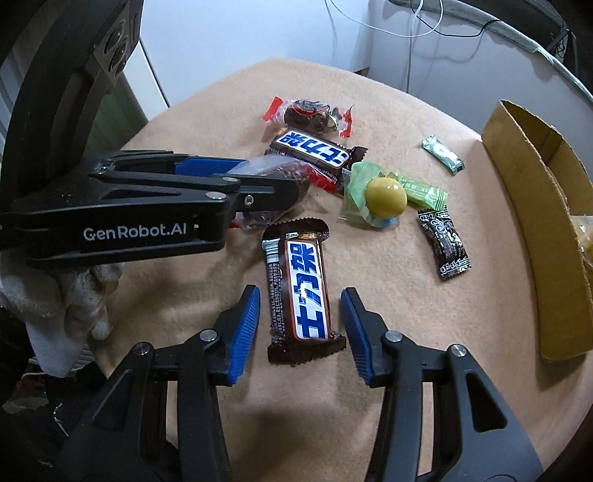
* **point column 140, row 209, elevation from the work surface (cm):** 9.2
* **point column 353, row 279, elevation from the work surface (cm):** 0.0
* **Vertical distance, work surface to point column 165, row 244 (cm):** 7.9
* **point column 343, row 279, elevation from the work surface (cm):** 0.0
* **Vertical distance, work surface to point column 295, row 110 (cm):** 2.5
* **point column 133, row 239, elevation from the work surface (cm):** 8.6
